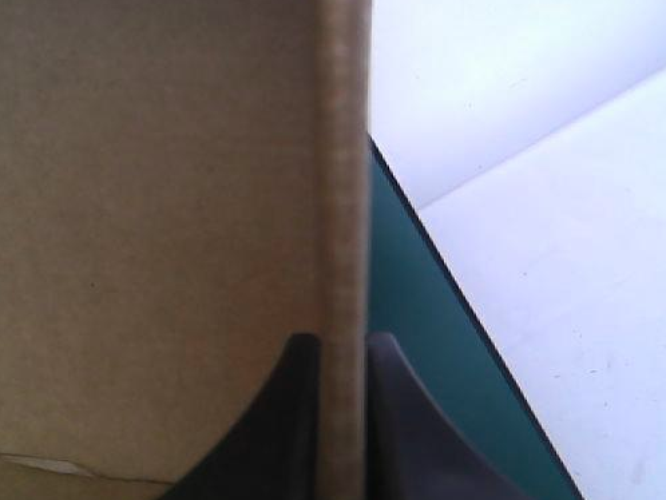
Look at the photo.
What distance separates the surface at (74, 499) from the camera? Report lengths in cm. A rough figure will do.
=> 19 cm
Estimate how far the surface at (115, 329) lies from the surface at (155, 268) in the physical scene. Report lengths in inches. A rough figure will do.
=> 1 in
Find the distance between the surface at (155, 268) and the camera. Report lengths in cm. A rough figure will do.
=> 18 cm
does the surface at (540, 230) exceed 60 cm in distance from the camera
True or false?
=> false
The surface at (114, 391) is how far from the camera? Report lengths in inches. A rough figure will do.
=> 8 in
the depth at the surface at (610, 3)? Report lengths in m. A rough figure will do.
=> 0.27 m
